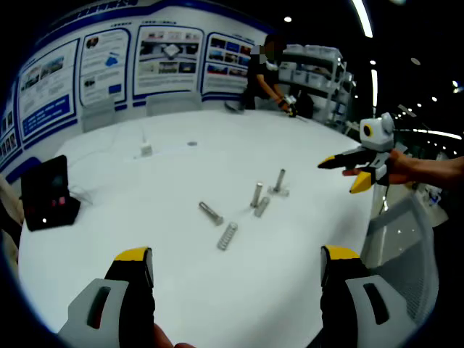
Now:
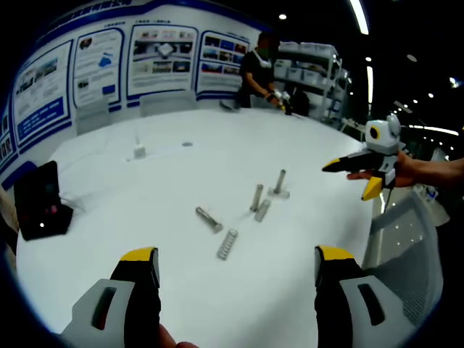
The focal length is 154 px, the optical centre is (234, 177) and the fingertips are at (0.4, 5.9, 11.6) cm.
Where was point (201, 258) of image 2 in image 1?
[202, 249]
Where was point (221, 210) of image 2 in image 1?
[223, 205]
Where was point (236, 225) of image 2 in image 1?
[236, 219]
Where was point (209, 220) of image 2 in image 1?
[211, 214]
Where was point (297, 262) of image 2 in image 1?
[297, 261]
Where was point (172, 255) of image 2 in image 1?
[173, 248]
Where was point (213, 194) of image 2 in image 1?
[215, 190]
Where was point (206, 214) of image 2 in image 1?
[208, 208]
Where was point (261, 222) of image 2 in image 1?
[260, 217]
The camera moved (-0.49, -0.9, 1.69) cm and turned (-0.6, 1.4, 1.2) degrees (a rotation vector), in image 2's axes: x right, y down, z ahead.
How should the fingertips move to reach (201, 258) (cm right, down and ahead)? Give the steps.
Same point in image 1: (202, 249)
Lens distortion: too large to triangulate
Depth ≈ 20.1 cm
Right of the camera ≈ -4.8 cm
Down from the camera ≈ 11.9 cm
From the fingertips = (right, down, depth) − fingertips = (-4.8, 11.9, 20.1) − (0.4, 5.9, 11.6) = (-5.2, 6.0, 8.5) cm
Between the fingers? no
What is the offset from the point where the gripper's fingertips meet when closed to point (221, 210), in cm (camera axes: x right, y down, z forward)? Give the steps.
Same point in image 1: (223, 205)
Lens distortion: small
With the camera's turn undone = (223, 205) rotated by (0.6, -1.4, -1.2) degrees = (220, 204)
Shift in y = 204 − 210 = -6 px, too small to triangulate
Depth ≈ 28.5 cm
Right of the camera = (x − centre x) × depth ÷ focal length = (221 − 234) × 28.5 ÷ 154 = -2.4 cm
Down from the camera = (y − centre y) × depth ÷ focal length = (210 − 177) × 28.5 ÷ 154 = 6.1 cm
From the fingertips = (right, down, depth) − fingertips = (-2.4, 6.1, 28.5) − (0.4, 5.9, 11.6) = (-2.8, 0.2, 16.9) cm
Between the fingers? no
